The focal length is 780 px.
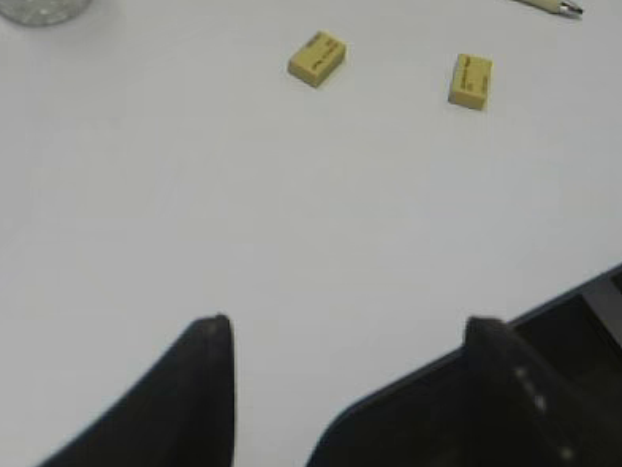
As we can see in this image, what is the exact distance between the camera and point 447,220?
1.340 feet

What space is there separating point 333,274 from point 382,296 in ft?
0.086

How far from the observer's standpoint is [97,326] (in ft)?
1.180

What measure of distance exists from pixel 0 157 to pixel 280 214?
0.479ft

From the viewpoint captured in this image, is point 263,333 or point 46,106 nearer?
point 263,333

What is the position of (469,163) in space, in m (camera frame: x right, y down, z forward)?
(0.088, -0.039, 0.430)

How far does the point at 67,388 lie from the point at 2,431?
0.095ft

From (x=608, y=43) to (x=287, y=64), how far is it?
0.211m

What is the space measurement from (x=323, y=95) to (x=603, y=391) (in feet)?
3.154

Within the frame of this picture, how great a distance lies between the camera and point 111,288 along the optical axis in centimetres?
37.0

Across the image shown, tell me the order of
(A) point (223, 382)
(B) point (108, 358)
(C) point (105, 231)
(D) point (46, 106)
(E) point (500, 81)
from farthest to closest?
1. (E) point (500, 81)
2. (D) point (46, 106)
3. (C) point (105, 231)
4. (B) point (108, 358)
5. (A) point (223, 382)

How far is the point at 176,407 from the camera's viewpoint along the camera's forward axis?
3.61 inches

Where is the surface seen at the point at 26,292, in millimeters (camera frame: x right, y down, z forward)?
(-130, 26, 365)

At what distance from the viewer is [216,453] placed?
108 millimetres

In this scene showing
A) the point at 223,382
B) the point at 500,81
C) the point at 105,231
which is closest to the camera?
the point at 223,382

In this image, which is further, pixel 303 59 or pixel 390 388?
pixel 303 59

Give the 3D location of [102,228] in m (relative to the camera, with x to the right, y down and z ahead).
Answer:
(-0.102, -0.003, 0.386)

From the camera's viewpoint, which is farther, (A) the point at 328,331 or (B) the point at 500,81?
(B) the point at 500,81

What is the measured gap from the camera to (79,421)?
338mm

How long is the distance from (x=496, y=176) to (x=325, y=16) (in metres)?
0.150

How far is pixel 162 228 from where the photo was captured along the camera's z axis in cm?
38.9

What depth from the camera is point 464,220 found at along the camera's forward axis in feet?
1.344

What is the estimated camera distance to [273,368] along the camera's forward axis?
0.358 metres
